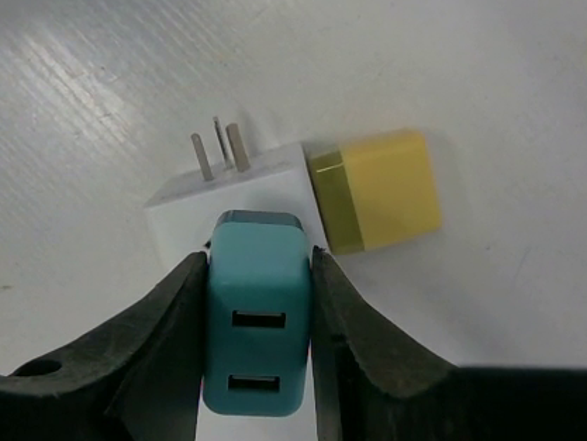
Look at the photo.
* **extra depth of point 335,207 over point 216,361:** 5.1 inches.
* **est. distance point 7,0 to point 216,361:** 8.2 inches.
* **point-to-point distance point 335,207–point 48,124:** 5.1 inches.
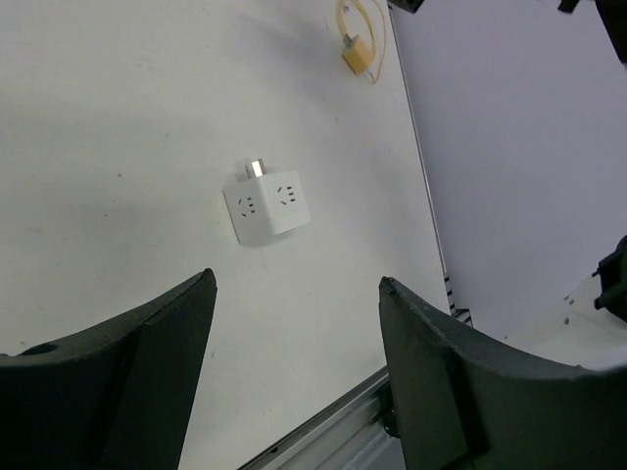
* **extra depth of point 328,163 over point 446,419:** 18.3 inches.
* **est. distance point 425,149 to point 328,163:** 15.5 inches.
* **point-to-point distance point 446,419–point 318,415:** 16.2 inches.
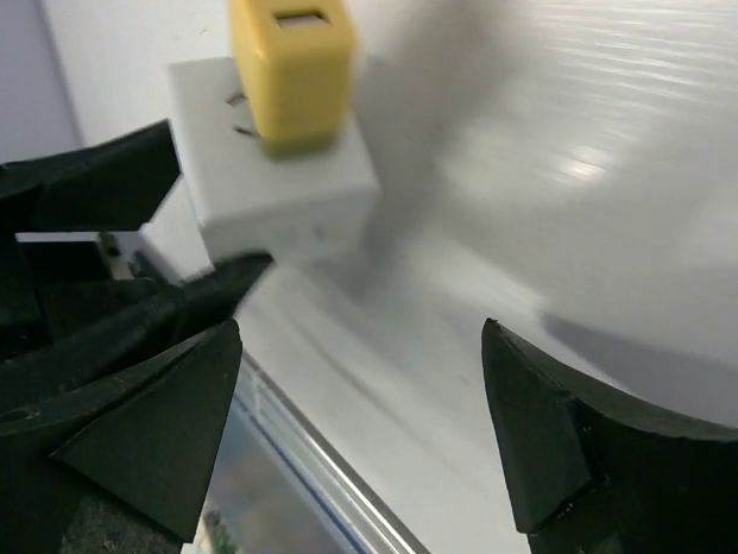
* **est. distance point 423,224 to point 693,283:** 3.7 inches.
* **point-to-point distance point 537,106–point 202,435:** 5.0 inches.
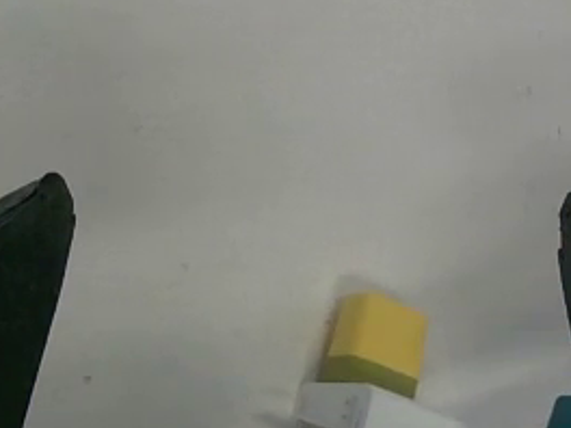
* **est. distance point 254,288 to point 470,169:** 6.5 inches.
* **point-to-point distance point 351,372–point 479,346:** 4.5 inches.
